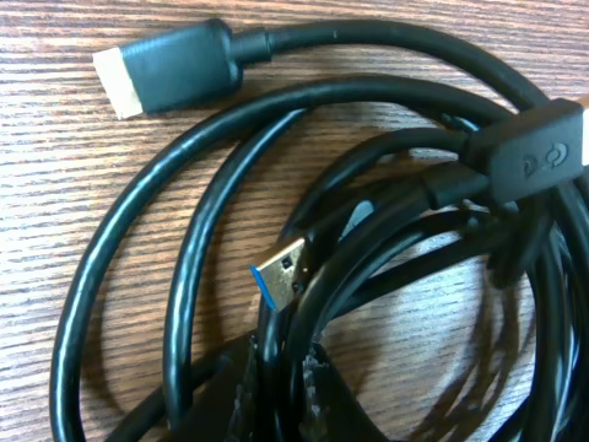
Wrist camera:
farther one between pixel (500, 367) and pixel (21, 257): pixel (500, 367)
camera depth of pixel (17, 366): 8.3 centimeters
direct distance pixel (21, 257)–pixel (288, 216): 5.8 centimeters
pixel (288, 216) z distance from camera: 9.3 centimeters
pixel (500, 367) to pixel (443, 262) dist: 6.6 centimeters
pixel (354, 49) depth from viewpoint: 10.3 centimeters
